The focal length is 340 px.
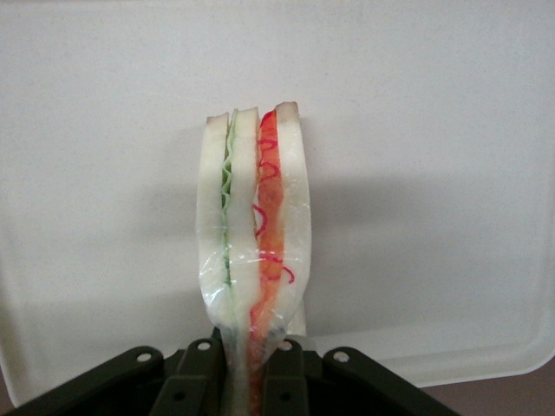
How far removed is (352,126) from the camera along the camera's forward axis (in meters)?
0.203

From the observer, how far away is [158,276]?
21.4cm

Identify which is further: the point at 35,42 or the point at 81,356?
the point at 81,356

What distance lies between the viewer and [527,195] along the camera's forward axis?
0.224 metres

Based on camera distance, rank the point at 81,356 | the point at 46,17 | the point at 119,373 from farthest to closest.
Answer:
the point at 81,356 > the point at 46,17 > the point at 119,373

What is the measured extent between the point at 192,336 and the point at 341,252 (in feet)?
0.376

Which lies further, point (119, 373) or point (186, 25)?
point (186, 25)

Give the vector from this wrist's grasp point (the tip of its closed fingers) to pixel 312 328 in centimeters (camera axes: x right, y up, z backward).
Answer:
(3.5, -2.8, -6.8)

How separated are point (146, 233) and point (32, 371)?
12.2 cm

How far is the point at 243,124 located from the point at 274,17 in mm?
66

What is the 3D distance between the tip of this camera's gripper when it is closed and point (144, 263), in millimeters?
89

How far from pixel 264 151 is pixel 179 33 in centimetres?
8.5

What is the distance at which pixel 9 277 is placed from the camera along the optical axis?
204 mm

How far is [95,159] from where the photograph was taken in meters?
0.194

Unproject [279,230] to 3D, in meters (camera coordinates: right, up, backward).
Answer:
(0.000, -0.008, -0.146)

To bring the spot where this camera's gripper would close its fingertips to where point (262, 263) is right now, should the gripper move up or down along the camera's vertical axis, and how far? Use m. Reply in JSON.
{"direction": "up", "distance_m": 0.031}

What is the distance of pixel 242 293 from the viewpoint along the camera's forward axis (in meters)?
0.135

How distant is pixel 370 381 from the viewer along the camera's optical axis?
0.319 ft

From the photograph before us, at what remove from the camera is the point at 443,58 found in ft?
0.652

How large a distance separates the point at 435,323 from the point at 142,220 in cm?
21.2

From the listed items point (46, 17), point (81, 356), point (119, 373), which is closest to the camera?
point (119, 373)

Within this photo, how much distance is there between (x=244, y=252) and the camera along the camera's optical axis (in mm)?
142

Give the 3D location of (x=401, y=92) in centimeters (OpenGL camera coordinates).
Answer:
(7.3, 7.2, -20.1)

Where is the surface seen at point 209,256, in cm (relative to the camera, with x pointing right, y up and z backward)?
(-3.0, -1.9, -14.4)

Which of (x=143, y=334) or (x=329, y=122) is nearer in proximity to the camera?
(x=329, y=122)

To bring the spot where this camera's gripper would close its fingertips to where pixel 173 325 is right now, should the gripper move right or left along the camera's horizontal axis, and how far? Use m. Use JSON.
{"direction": "left", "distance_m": 0.058}

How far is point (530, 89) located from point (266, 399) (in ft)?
0.774
